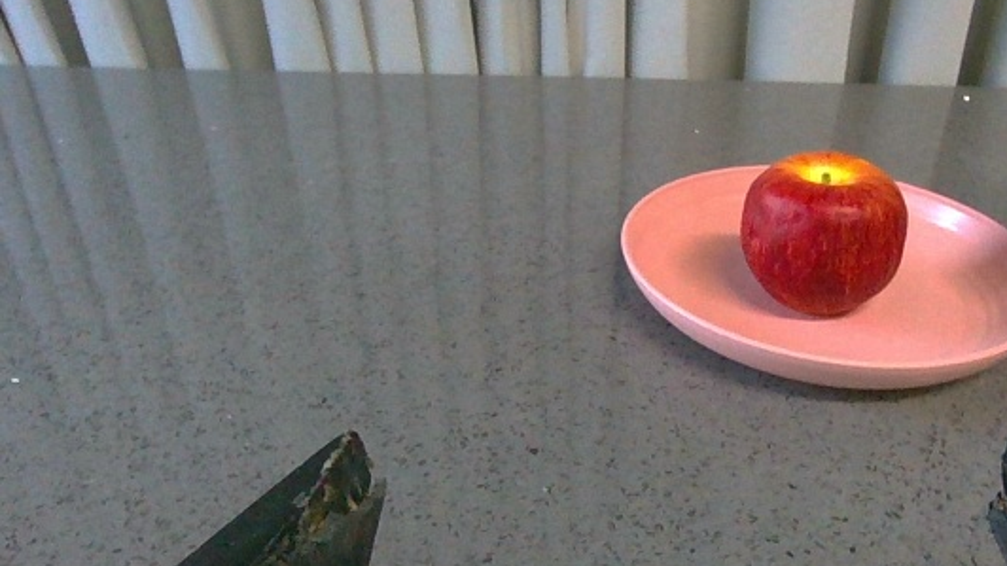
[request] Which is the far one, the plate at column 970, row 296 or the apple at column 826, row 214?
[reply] the plate
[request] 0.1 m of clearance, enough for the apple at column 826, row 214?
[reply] yes
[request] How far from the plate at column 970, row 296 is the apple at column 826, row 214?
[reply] 101 mm
